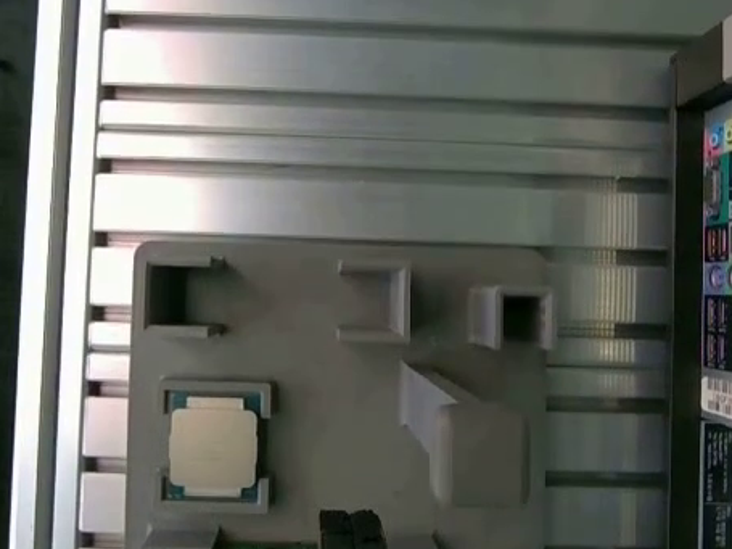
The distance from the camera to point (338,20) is 34.4 centimetres.
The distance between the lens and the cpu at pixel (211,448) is 31.2 centimetres.
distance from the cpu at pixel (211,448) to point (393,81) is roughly 21.4 centimetres
